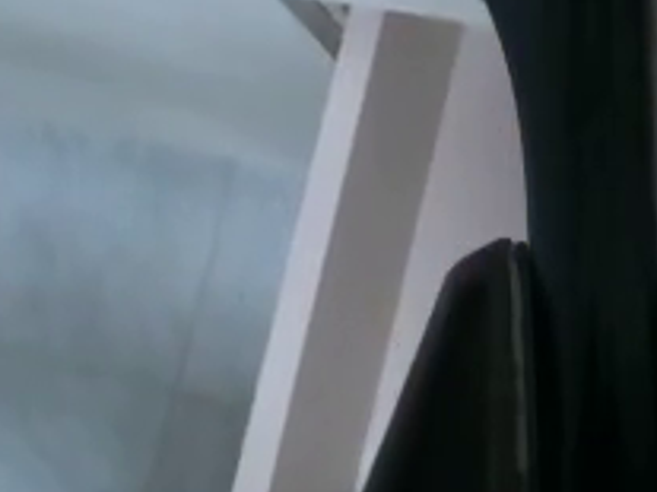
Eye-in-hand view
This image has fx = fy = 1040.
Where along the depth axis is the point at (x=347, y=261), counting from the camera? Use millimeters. 536
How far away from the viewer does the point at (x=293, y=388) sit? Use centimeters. 50.9
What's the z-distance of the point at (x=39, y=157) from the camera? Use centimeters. 125.7
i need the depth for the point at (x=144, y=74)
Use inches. 27.2
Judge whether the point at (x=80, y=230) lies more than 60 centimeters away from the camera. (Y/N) Y
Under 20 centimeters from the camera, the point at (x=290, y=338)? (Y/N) N
